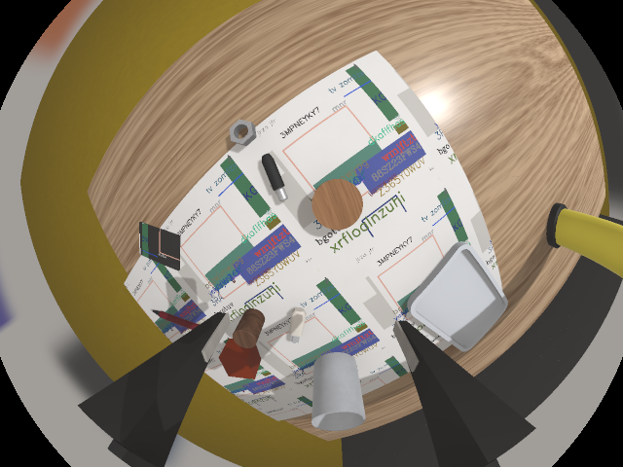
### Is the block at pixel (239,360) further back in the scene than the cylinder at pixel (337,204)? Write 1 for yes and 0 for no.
1

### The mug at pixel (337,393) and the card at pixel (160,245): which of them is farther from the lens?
the card

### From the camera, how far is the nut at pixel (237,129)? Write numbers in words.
one hundred ninety-nine millimetres

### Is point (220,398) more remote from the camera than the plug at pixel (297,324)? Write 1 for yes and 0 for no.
1

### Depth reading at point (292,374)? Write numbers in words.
two hundred eighty-eight millimetres

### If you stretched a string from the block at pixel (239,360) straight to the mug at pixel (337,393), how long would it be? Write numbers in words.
one hundred thirty-three millimetres

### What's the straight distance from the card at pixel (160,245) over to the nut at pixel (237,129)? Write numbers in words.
one hundred ninety-two millimetres

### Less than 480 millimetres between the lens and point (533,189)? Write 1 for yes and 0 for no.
1

